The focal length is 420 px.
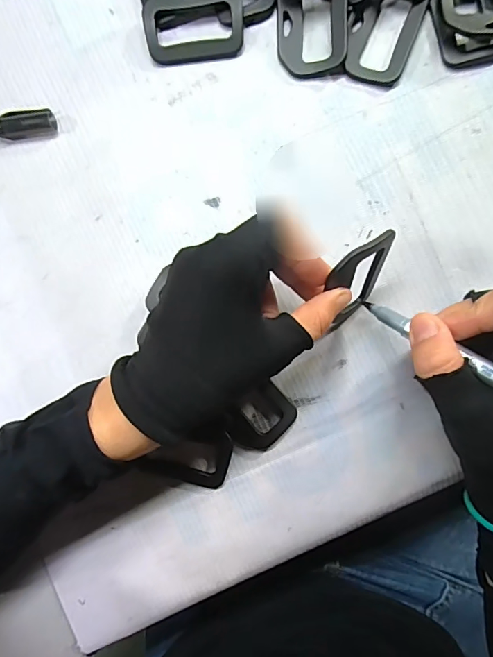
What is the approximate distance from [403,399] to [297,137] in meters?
0.177

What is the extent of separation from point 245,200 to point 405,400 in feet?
0.524

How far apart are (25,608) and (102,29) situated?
379 mm

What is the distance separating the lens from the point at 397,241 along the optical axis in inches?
10.31

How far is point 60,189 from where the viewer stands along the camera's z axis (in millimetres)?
276

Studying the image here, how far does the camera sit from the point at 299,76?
0.891ft

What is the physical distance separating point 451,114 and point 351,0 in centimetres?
9.0

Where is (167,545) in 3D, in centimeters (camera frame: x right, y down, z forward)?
(-5.0, 13.9, 26.1)

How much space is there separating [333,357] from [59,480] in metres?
0.166

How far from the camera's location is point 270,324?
0.656 feet

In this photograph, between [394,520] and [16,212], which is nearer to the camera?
[16,212]

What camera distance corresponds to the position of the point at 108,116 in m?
0.277

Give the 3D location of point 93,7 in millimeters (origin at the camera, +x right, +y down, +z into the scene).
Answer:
(-98, -205, 283)

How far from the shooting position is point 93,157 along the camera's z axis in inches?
10.87

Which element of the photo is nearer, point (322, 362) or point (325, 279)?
point (325, 279)

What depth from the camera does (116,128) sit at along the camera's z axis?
0.905 feet

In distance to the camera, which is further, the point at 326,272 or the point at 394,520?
the point at 394,520

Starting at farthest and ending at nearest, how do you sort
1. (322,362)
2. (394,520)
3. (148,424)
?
(394,520) > (322,362) > (148,424)

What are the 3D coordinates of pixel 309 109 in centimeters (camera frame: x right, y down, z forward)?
(3.9, -13.6, 27.1)

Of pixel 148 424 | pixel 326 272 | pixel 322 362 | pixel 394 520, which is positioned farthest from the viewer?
pixel 394 520

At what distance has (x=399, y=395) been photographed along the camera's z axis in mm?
260

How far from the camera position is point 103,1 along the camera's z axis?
0.282 metres

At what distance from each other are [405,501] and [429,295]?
0.423 feet
